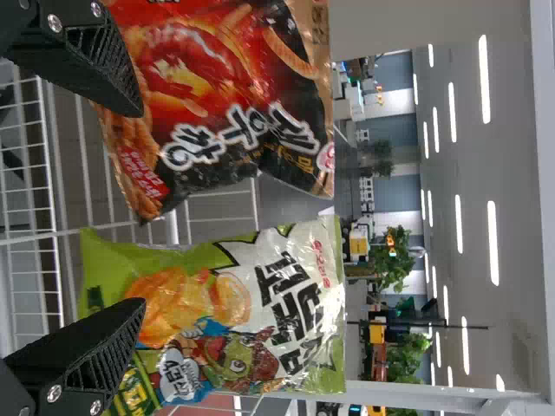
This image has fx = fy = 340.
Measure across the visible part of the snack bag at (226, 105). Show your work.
Actual size ≈ 18.4 cm
Edges: (97, 111), (331, 101)
Size in pixels = sqrt((331 - 97)^2 + (111 - 101)^2) = 234 px
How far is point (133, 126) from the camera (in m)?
0.26
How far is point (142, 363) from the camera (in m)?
0.26
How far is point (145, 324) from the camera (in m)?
0.25
